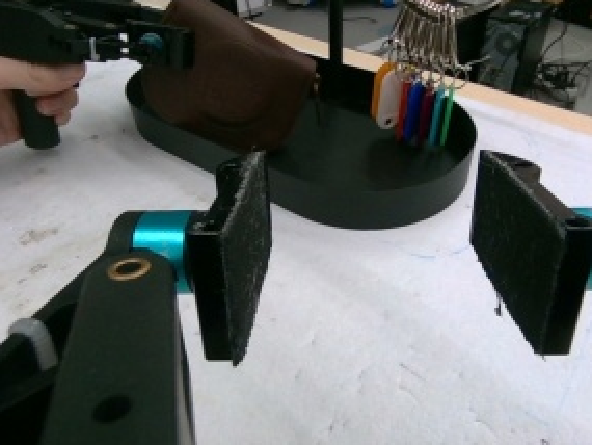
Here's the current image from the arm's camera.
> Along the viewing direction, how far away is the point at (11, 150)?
Looks like 0.369 m.
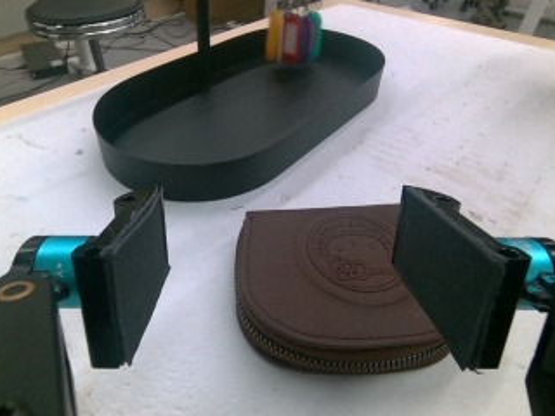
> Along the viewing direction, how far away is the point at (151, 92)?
Looks like 0.326 m.
